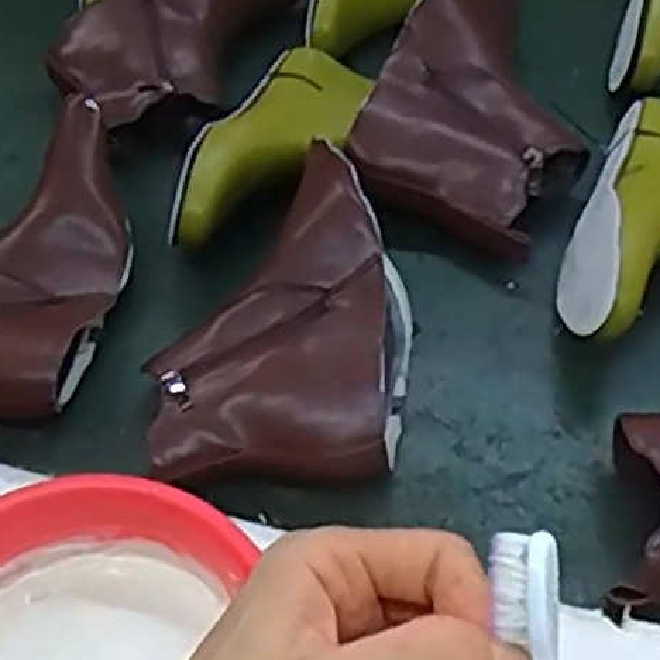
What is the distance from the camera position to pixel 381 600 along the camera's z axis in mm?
293

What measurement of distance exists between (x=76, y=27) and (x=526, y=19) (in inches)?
15.18

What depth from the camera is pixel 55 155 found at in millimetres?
696

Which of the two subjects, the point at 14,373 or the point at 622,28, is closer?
the point at 14,373

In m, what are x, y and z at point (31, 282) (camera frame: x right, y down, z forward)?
(-0.199, -0.032, 0.665)

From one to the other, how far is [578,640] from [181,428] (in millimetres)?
244

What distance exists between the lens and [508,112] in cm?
73.5

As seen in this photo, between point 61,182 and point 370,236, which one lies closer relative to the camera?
point 370,236

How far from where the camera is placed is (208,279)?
27.67 inches

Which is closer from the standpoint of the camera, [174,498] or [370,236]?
[174,498]

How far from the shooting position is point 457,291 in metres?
0.700

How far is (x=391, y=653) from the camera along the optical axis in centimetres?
25.0

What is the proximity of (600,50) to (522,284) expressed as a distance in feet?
0.899

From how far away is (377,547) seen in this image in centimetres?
29.6

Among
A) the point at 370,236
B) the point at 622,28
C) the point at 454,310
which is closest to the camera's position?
the point at 370,236

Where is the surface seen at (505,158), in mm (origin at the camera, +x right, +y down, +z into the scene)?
(123, -121, 718)

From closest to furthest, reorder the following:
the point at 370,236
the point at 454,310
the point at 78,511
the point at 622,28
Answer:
the point at 78,511
the point at 370,236
the point at 454,310
the point at 622,28

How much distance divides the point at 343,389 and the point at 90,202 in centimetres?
24.5

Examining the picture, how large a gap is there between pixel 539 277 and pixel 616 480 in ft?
0.554

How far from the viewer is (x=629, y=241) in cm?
60.6

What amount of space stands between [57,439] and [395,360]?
0.219 metres

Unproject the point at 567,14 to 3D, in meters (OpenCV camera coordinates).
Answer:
(0.209, -0.277, 0.899)

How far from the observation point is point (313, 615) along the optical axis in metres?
0.283
